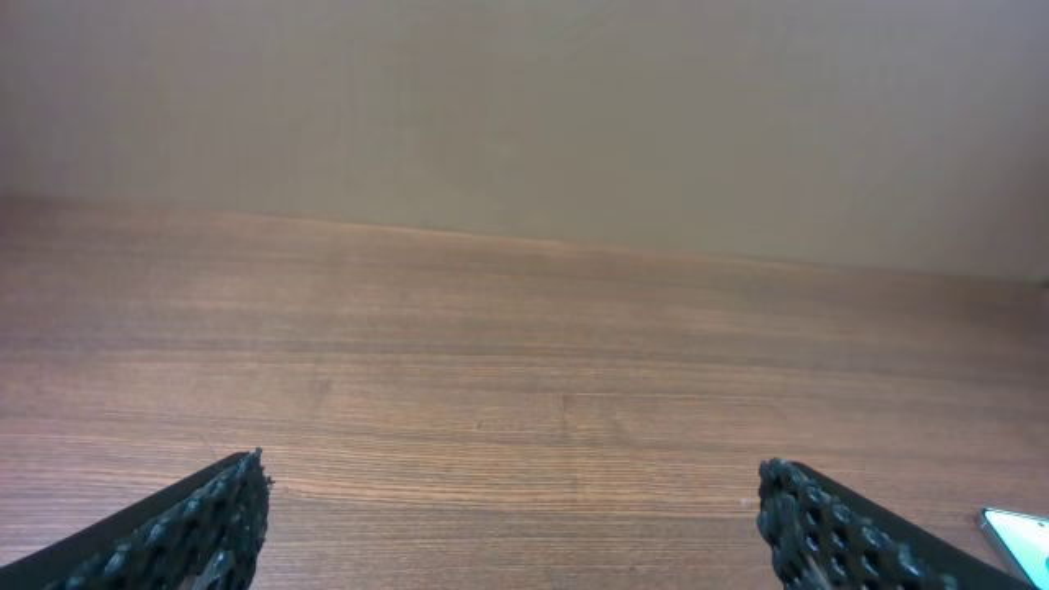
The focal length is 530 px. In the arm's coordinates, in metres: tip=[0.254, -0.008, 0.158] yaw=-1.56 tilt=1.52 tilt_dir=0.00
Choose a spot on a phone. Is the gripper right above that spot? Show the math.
Phone: pixel (1013, 531)
Going straight down, the gripper lands: below the image
Offset right in the image ≈ 0.318 m
Offset up in the image ≈ 0.143 m
Image right, in the arm's axes = (cos(yaw), sin(yaw)) = (cos(-1.56), sin(-1.56)) = (0.011, -1.000)
Image up, in the arm's axes = (-sin(yaw), cos(yaw)) = (1.000, 0.011)
Move = offset right · image right + offset up · image up = 0.318 · (0.011, -1.000) + 0.143 · (1.000, 0.011) = (0.146, -0.316) m
New position = tip + move = (0.254, -0.008) + (0.146, -0.316) = (0.400, -0.324) m
Length of the move = √(0.146² + (-0.316)²) = 0.348 m
Lined up (within 0.02 m)? 0.348 ≥ 0.02, so no
